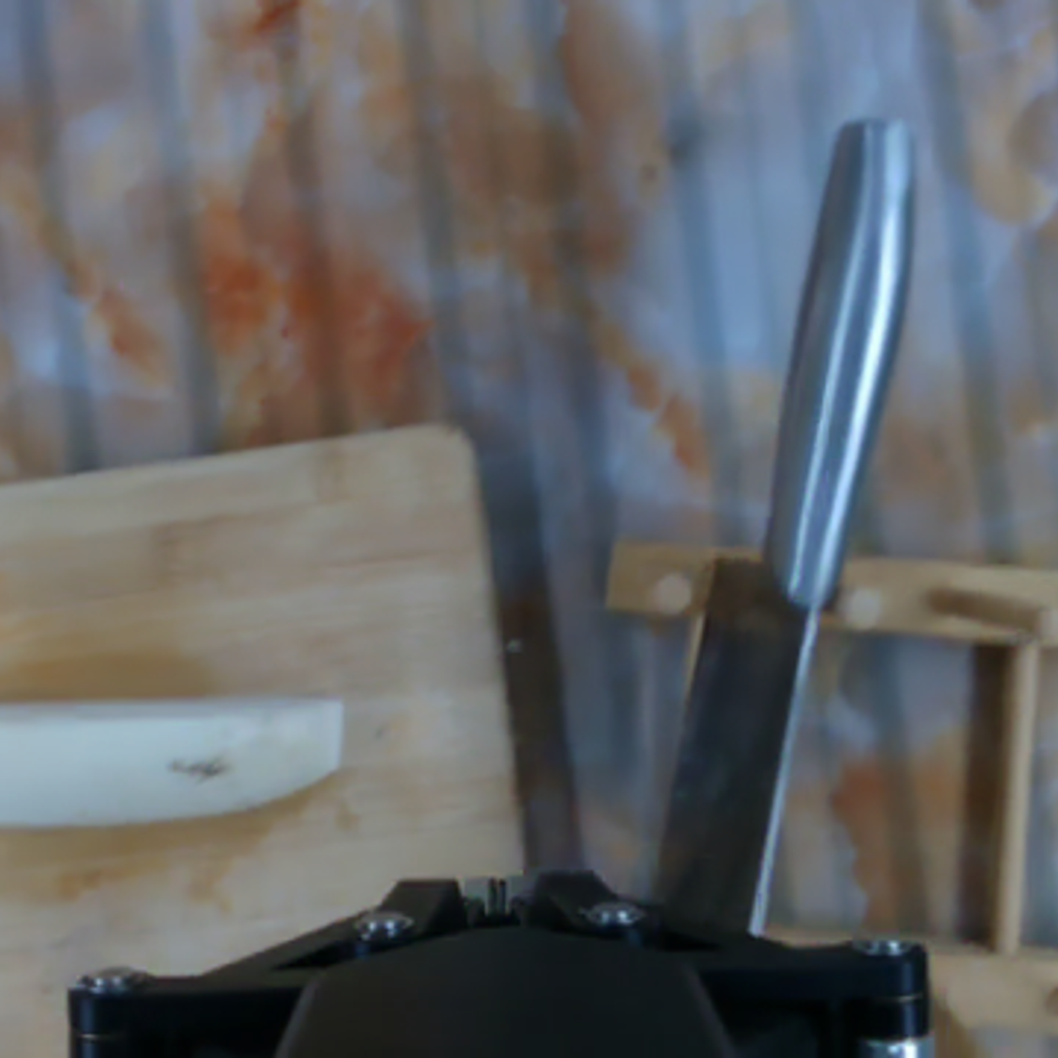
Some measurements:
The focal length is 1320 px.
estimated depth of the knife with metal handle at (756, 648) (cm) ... 33.9
